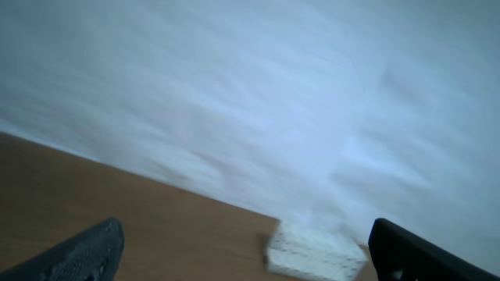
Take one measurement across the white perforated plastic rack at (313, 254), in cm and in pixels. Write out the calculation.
True size ≈ 19.3 cm
Opposite edges: (268, 245), (364, 264)
Size in the image = sqrt((364 - 268)^2 + (264 - 245)^2) = 98 px
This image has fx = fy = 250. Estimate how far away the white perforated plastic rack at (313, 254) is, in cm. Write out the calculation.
Distance = focal length * true size / size in the image = 250 * 19.3 / 98 = 49.2 cm
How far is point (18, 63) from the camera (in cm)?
55.9
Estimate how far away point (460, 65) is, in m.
0.569
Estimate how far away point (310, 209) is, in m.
0.680
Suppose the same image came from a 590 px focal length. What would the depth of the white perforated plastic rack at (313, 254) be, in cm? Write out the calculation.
Distance = focal length * true size / size in the image = 590 * 19.3 / 98 = 116.2 cm
